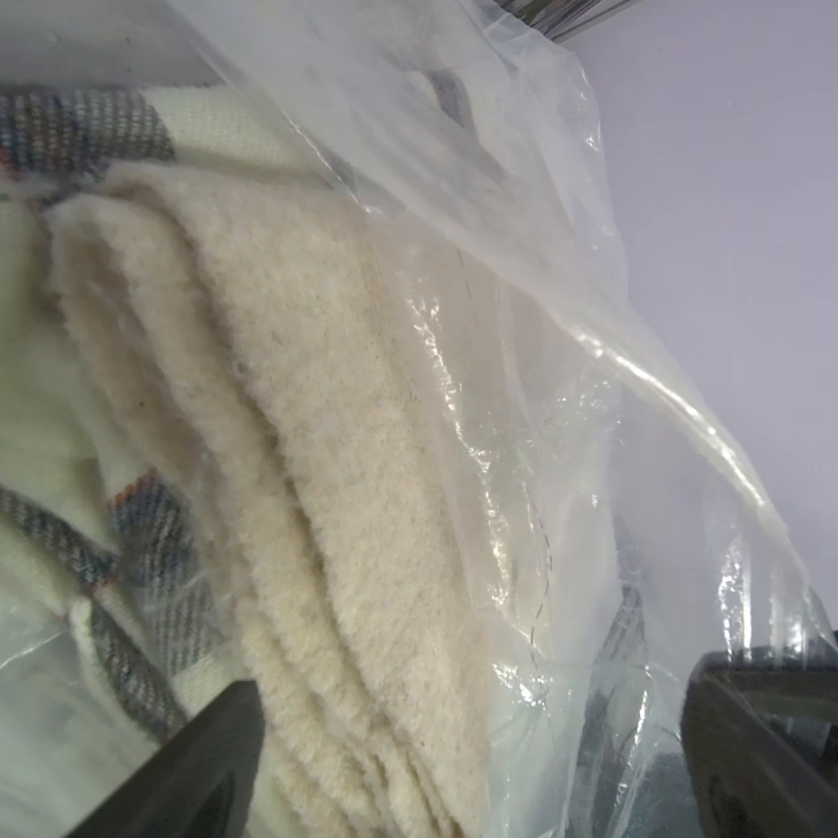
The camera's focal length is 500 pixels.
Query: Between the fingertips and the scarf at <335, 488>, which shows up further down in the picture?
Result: The fingertips are further down in the picture.
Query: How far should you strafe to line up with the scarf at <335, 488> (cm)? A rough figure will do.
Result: My estimate is 5 centimeters left.
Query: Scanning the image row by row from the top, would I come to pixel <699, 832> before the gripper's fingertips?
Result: No.
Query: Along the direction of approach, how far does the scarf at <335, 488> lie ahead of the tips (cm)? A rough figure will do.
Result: Something like 7 centimeters.
